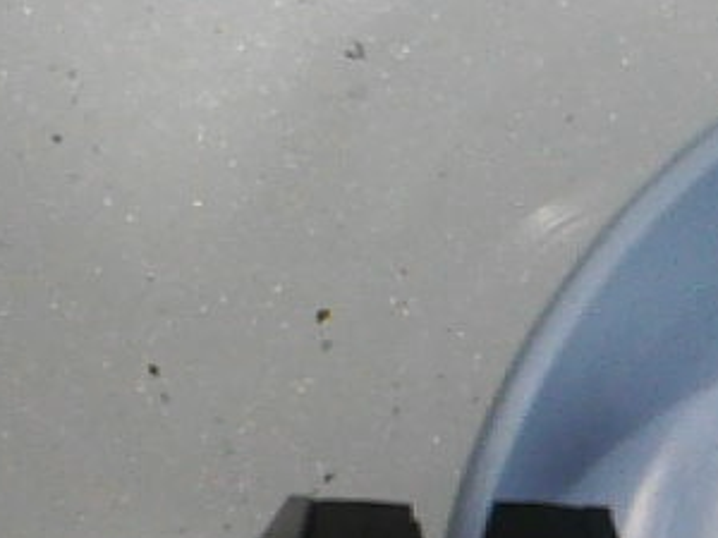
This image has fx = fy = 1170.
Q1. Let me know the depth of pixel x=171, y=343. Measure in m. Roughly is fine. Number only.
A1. 0.16

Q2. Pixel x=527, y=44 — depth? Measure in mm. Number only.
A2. 167

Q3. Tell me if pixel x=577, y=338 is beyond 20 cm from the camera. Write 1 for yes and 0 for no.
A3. 0

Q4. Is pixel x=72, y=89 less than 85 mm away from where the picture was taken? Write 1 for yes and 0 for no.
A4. 0

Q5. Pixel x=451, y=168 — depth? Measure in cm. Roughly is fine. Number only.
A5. 17

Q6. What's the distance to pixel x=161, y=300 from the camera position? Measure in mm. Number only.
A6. 164

